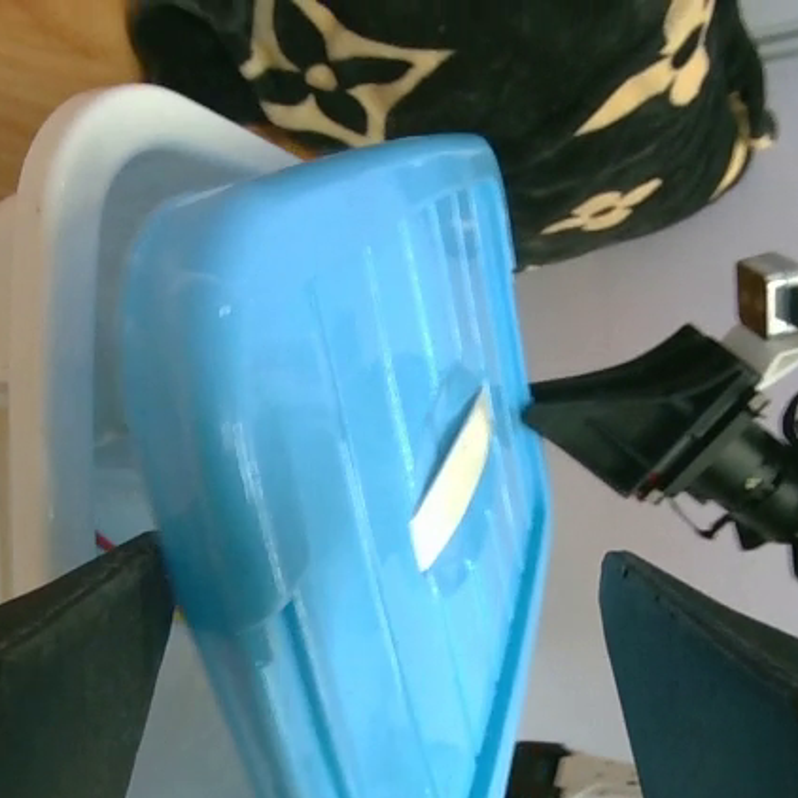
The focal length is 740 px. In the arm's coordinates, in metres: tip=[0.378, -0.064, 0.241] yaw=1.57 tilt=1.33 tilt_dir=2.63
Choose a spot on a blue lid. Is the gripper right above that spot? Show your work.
Blue lid: pixel (328, 379)
Where the gripper would land: (306, 551)
Gap right in the image ~ 0.013 m
Gap up in the image ~ 0.041 m
Image right, in the arm's axes = (cos(yaw), sin(yaw)) = (cos(1.57), sin(1.57)) = (0.001, 1.000)
Image up, in the arm's axes = (-sin(yaw), cos(yaw)) = (-1.000, 0.001)
Move = gap right * image right + gap up * image up = 0.013 * (0.001, 1.000) + 0.041 * (-1.000, 0.001) = (-0.041, 0.013) m
Target = tip + move = (0.378, -0.064) + (-0.041, 0.013) = (0.337, -0.051) m
Length of the move = sqrt((-0.041)**2 + 0.013**2) = 0.043 m
Lined up (within 0.02 m)? 0.043 >= 0.02, so no
